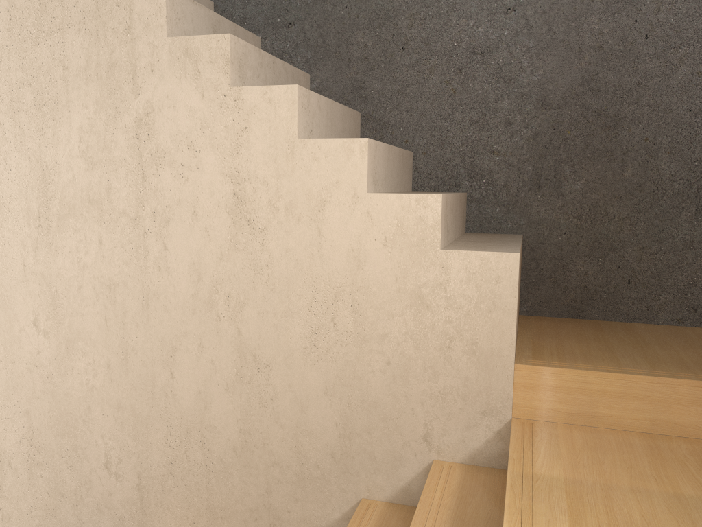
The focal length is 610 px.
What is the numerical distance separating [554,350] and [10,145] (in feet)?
7.30

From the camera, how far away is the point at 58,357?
2.48 m

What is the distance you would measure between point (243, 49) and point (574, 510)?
1809 millimetres

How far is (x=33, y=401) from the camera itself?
2539 millimetres

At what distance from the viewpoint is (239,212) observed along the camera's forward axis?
7.12 feet

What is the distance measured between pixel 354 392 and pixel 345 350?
15 centimetres

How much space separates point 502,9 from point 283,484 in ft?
6.98

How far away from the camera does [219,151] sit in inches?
85.3

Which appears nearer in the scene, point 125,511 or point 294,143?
point 294,143

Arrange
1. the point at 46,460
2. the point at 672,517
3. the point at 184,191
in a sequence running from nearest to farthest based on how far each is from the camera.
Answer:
the point at 672,517, the point at 184,191, the point at 46,460

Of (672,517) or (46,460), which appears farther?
(46,460)

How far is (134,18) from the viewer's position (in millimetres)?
2199

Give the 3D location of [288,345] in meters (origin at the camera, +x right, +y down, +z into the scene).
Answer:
(-0.22, 0.29, 2.18)

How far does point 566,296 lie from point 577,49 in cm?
104

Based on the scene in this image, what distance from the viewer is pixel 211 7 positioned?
2.94m

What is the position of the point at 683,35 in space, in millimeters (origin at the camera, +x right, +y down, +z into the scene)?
(1322, -905, 2415)

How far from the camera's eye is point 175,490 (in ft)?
7.84

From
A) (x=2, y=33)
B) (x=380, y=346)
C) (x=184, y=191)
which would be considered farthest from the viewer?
(x=2, y=33)

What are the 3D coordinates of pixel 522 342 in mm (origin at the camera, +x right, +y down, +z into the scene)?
(633, 290, 2242)

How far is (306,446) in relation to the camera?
221 cm

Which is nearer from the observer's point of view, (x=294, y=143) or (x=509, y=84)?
(x=294, y=143)

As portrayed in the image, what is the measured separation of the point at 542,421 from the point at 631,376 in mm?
305

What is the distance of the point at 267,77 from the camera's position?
2415 millimetres
